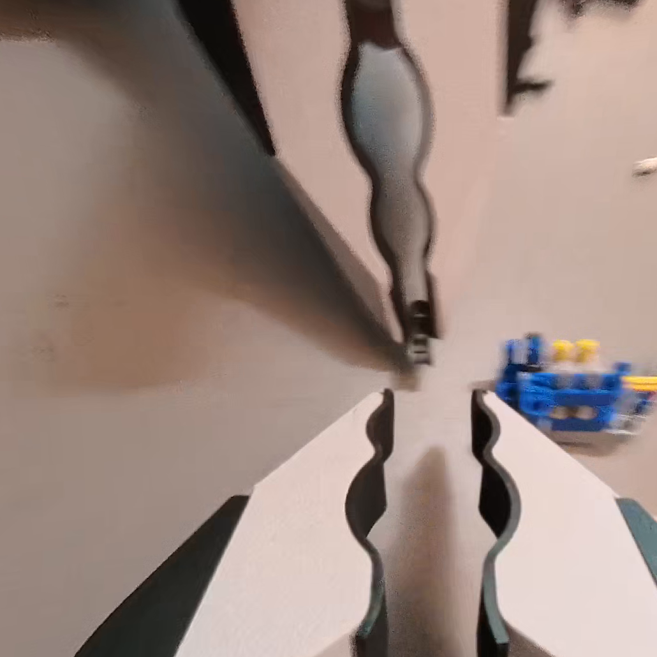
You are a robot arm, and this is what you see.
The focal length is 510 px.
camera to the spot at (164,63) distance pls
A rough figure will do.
around 0.25m

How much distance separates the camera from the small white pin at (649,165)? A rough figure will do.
around 0.22m

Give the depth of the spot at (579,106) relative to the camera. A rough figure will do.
around 0.25m

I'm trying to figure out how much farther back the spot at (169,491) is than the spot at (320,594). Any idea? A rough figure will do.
around 0.10m

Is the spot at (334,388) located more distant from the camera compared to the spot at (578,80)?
no

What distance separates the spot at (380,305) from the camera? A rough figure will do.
around 0.17m

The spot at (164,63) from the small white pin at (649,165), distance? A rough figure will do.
around 0.21m

